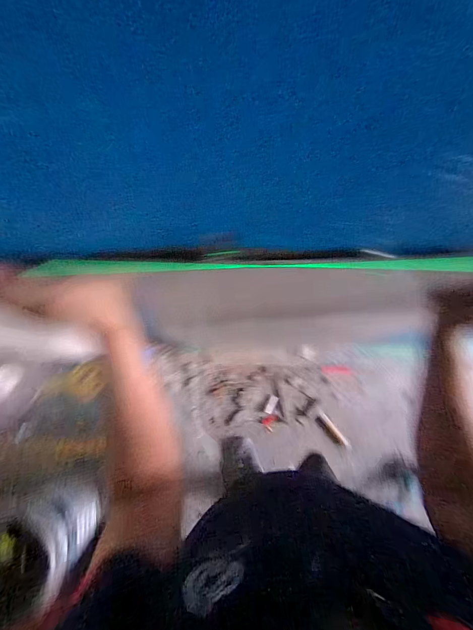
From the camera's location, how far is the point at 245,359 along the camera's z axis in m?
1.324

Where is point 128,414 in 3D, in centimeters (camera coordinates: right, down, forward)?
(-12.4, 11.4, 33.8)

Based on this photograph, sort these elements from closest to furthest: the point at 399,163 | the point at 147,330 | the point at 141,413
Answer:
the point at 141,413, the point at 399,163, the point at 147,330

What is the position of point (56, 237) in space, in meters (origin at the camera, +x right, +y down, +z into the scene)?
(-0.354, -0.153, 0.582)

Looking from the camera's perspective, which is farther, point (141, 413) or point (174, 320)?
point (174, 320)

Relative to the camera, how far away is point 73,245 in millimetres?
609

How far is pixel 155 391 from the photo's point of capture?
364mm

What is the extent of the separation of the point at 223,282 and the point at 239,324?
197mm

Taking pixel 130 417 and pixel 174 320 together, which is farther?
pixel 174 320

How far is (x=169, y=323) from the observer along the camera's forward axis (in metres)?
1.253

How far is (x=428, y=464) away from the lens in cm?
38.6

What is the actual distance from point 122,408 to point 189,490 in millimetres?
1033

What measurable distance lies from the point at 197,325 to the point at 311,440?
2.281ft

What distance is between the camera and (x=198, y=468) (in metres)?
1.215

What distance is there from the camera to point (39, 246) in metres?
0.571

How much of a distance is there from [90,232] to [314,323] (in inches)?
37.39

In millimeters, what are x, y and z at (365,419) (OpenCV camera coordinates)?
(537, 436, 1229)

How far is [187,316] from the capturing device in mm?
1279

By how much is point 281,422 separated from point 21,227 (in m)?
1.139

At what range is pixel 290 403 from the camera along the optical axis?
1298mm

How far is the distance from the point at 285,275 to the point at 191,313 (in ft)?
1.426

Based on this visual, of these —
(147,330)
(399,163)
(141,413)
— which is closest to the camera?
(141,413)

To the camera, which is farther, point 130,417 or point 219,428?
point 219,428
